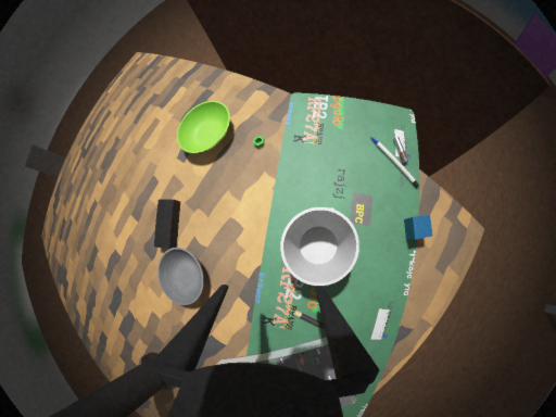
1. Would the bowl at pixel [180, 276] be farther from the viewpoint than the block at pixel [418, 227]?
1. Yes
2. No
1
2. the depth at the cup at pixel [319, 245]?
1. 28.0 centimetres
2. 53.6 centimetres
1
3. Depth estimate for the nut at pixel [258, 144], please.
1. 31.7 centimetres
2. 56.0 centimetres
1
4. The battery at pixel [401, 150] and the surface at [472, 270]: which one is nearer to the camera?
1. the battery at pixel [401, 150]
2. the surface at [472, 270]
1
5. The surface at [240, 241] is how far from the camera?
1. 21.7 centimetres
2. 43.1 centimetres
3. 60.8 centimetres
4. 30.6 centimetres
4
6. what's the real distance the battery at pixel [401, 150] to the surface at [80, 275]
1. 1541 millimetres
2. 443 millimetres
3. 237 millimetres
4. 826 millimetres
4
